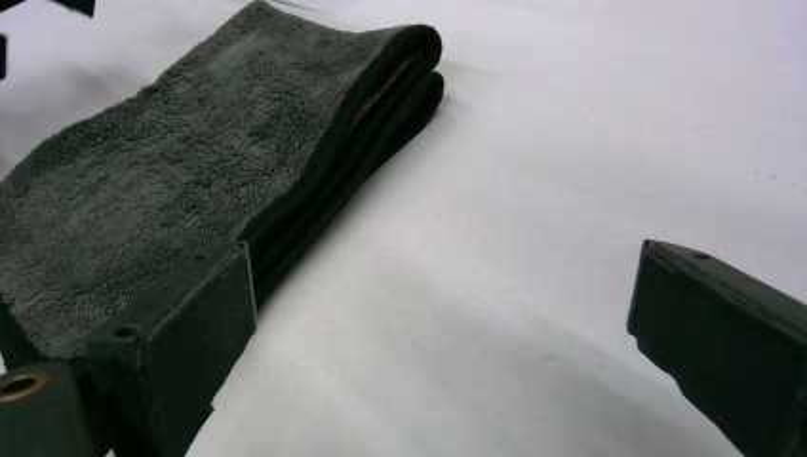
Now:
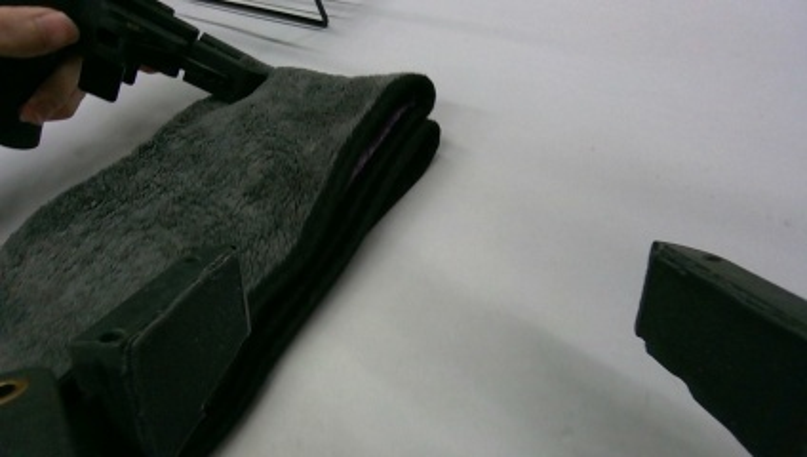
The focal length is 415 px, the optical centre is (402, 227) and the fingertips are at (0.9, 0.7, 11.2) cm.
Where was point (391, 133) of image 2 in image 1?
[396, 82]
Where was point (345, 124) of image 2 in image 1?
[352, 72]
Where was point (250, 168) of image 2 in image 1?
[256, 110]
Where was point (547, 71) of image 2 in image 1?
[551, 36]
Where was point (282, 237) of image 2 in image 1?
[285, 172]
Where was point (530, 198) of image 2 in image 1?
[528, 152]
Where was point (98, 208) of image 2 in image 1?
[104, 144]
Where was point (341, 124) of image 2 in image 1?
[349, 72]
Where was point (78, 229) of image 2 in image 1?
[84, 163]
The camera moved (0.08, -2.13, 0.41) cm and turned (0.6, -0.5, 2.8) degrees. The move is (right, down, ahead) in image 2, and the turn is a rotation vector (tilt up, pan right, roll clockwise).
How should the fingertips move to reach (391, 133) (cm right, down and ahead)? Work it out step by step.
Match in image 1: (396, 82)
Lens distortion: small
Without the rotation = (396, 82) rotated by (-0.6, 0.5, -2.8) degrees = (393, 87)
Disparity in y = 87 − 133 = -46 px
Pixels from centre = 87 − 227 = -140 px
Depth = (focal length × move down − pixels from centre × move ahead) ÷ disparity = (415 × (-2.13) − (-140) × 0.41) ÷ (-46) = (-883.95 − (-57.4)) ÷ (-46) = -826.55 ÷ (-46) = 18.0 cm
Right of the camera = (x − centre x) × depth ÷ focal length = (391 − 402) × 18.0 ÷ 415 = -0.5 cm
Down from the camera = (y − centre y) × depth ÷ focal length = (133 − 227) × 18.0 ÷ 415 = -4.1 cm
Offset = (right, down, depth) − fingertips = (-0.5, -4.1, 18.0) − (0.9, 0.7, 11.2) = (-1.4, -4.8, 6.8) cm
Between the fingers? no
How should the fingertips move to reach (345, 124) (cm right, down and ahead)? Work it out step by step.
Match in image 1: (352, 72)
Lens distortion: small
Without the rotation = (352, 72) rotated by (-0.6, 0.5, -2.8) degrees = (348, 80)
Disparity in y = 80 − 124 = -44 px
Pixels from centre = 80 − 227 = -147 px
Depth = (focal length × move down − pixels from centre × move ahead) ÷ disparity = (415 × (-2.13) − (-147) × 0.41) ÷ (-44) = (-883.95 − (-60.27)) ÷ (-44) = -823.68 ÷ (-44) = 18.7 cm
Right of the camera = (x − centre x) × depth ÷ focal length = (345 − 402) × 18.7 ÷ 415 = -2.6 cm
Down from the camera = (y − centre y) × depth ÷ focal length = (124 − 227) × 18.7 ÷ 415 = -4.6 cm
Offset = (right, down, depth) − fingertips = (-2.6, -4.6, 18.7) − (0.9, 0.7, 11.2) = (-3.5, -5.3, 7.5) cm
Between the fingers? no
